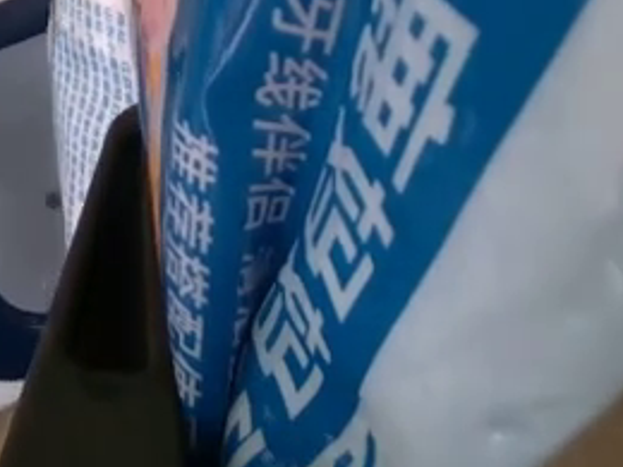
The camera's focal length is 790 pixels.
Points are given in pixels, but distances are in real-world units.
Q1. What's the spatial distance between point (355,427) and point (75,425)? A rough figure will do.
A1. 1 inch

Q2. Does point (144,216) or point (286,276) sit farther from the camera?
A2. Point (144,216)

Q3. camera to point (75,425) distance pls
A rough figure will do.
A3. 3 inches

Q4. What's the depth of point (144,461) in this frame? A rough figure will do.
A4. 3 inches

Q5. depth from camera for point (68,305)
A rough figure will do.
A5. 3 inches

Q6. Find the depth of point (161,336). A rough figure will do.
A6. 3 inches

